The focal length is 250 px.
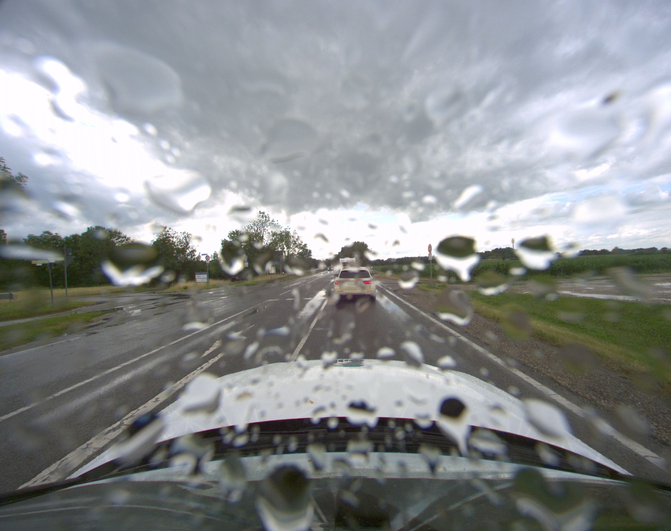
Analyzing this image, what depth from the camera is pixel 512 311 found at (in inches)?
384

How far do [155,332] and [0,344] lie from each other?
330cm

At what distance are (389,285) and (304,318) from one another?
1172cm

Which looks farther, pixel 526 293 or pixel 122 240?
pixel 122 240

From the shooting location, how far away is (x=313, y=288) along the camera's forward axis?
17.7 meters

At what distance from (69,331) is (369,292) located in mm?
9865

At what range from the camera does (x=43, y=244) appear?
44.9 metres

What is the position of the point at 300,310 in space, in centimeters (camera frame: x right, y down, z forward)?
(-144, 165, 903)

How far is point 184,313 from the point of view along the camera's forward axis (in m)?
10.0

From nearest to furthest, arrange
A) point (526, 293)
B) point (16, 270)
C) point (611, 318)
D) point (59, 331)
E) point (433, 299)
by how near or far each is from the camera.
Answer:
point (59, 331)
point (611, 318)
point (433, 299)
point (526, 293)
point (16, 270)

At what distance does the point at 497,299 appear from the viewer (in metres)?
12.5

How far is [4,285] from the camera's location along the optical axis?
44165 millimetres

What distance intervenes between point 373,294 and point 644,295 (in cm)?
1364

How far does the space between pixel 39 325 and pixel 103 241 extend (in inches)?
2049

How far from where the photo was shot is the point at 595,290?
1498 centimetres

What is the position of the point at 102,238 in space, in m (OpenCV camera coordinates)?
(-42.64, -4.51, 45.01)

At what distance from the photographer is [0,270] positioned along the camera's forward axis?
1723 inches

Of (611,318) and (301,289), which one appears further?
(301,289)

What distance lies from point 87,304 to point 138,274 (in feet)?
144

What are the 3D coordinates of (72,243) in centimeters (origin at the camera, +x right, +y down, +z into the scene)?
(-4831, -363, 4523)

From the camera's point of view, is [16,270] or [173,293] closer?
[173,293]

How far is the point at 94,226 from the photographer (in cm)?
4526

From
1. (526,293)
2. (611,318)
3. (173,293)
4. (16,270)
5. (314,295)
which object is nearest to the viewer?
(611,318)
